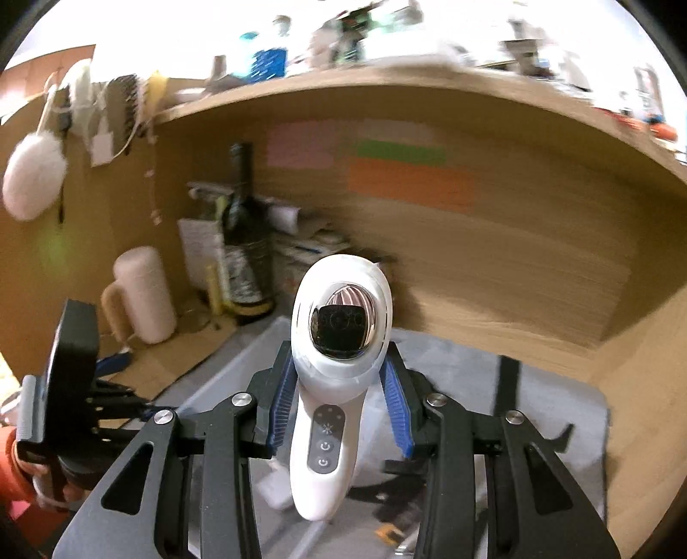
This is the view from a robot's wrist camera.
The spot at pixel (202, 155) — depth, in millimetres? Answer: 413 mm
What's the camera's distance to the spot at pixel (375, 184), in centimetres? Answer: 40.8 cm
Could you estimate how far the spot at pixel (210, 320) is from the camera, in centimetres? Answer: 44.2 cm
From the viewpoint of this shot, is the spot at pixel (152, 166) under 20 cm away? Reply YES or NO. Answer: NO
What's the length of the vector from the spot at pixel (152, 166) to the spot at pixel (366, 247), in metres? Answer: 0.402 m
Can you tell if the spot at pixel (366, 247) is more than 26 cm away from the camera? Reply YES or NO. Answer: YES
